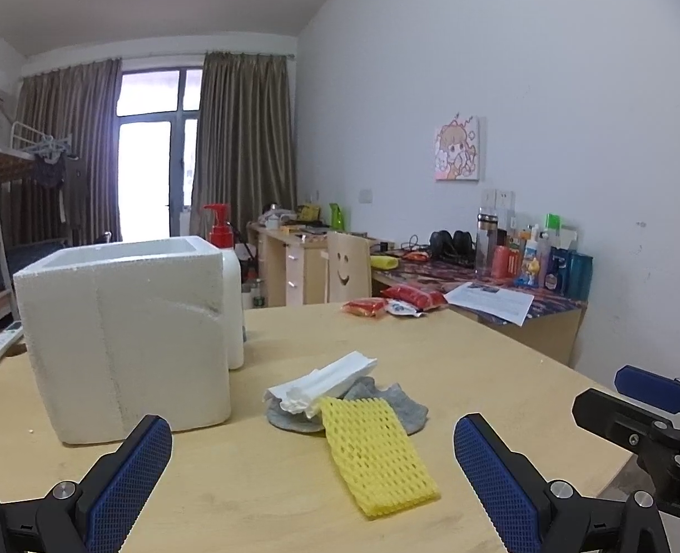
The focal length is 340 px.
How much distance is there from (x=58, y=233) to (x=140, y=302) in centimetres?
373.5

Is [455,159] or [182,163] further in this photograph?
[182,163]

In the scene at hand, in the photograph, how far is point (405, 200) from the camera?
1.86 m

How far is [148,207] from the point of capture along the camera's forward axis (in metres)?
3.27

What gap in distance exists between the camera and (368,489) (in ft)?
0.65

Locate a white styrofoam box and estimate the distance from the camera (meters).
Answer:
(126,336), 0.222 meters

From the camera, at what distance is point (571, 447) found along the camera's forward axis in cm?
25.2

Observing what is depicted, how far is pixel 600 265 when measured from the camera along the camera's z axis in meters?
0.86

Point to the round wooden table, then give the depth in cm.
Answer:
(254, 531), 16.9 cm

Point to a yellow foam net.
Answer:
[377,458]

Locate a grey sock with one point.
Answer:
(398, 411)

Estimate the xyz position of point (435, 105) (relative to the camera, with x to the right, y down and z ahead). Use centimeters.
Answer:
(49.0, -86.9, 153.1)

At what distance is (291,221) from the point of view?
2.87 m

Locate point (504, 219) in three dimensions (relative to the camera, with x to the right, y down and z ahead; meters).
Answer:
(0.613, -0.225, 1.170)

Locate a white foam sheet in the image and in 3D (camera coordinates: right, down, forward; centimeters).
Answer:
[323, 383], at (-1.4, 9.5, 29.3)

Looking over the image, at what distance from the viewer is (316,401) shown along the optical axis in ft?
0.89

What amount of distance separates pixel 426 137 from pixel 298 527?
1.77 meters

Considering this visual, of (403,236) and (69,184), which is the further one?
(69,184)

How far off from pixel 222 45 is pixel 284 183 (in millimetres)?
1855

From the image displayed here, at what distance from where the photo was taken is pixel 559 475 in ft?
0.71

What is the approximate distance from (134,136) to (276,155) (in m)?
1.62
